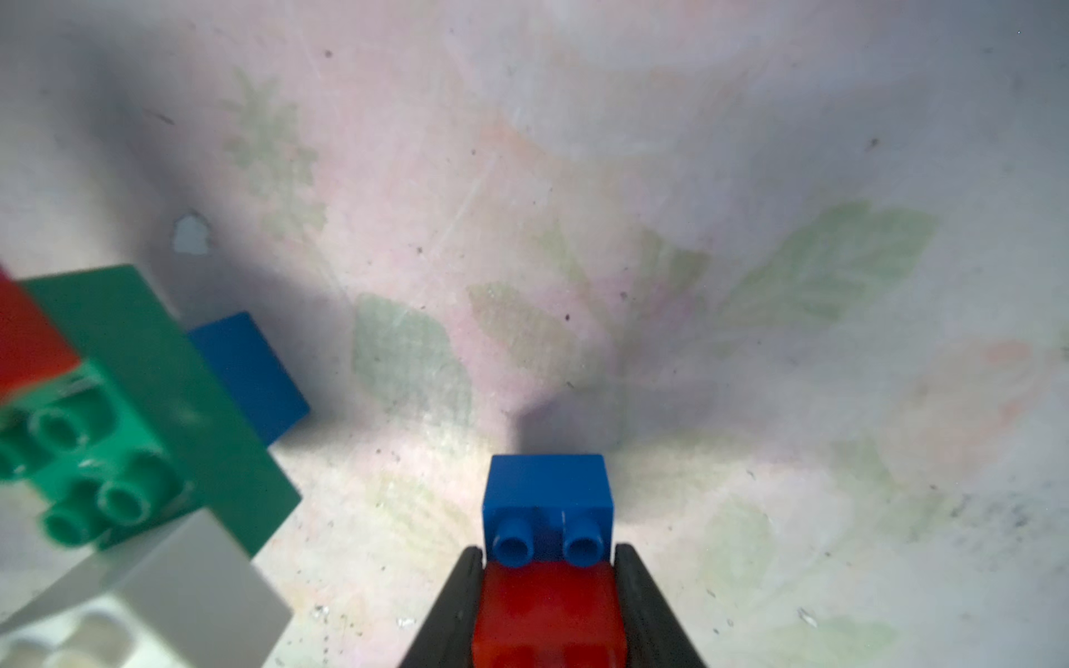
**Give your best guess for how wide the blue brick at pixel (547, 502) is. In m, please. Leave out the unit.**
0.031

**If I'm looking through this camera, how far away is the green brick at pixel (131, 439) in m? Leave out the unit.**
0.074

